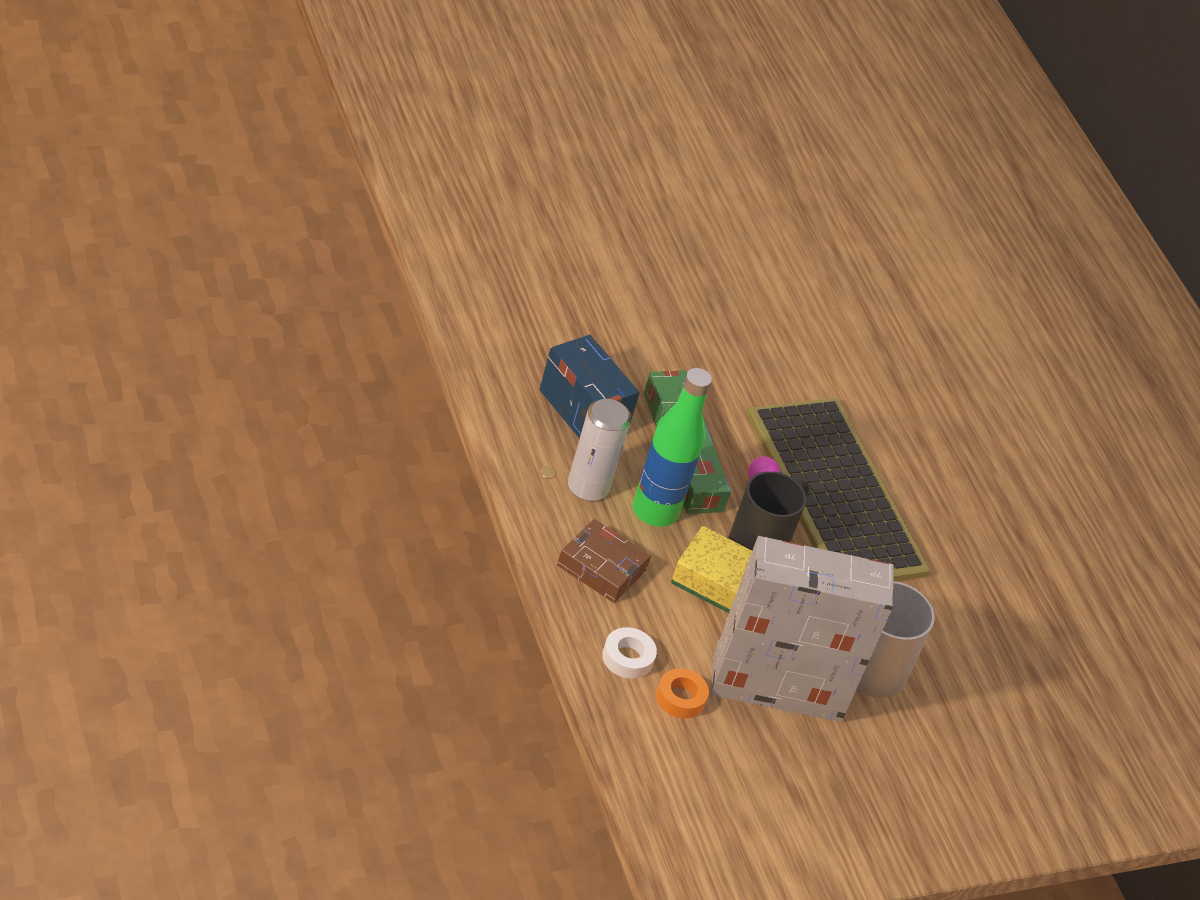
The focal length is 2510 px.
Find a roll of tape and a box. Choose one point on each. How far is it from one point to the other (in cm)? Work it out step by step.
Roll of tape: at (635, 643), depth ~ 292.9 cm
Box: at (603, 560), depth ~ 298.3 cm
Offset across the image ~ 10.1 cm
Depth offset = 298.3 - 292.9 = 5.4 cm
Distance = sqrt(offset across the image**2 + depth offset**2) = sqrt(10.1**2 + 5.4**2) = 11.5 cm
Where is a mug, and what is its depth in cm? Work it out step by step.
Pixel: (769, 508)
Edges: (741, 501), (797, 522)
Apparent size = sqrt((797 - 741)**2 + (522 - 501)**2) = 60 px
Actual size ~ 7.2 cm
Distance from the camera = focal length * actual size / apparent size = 2510 * 7.2 / 60 = 301.2 cm
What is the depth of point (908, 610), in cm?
296.5
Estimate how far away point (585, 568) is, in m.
2.974
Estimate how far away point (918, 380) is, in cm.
336.2
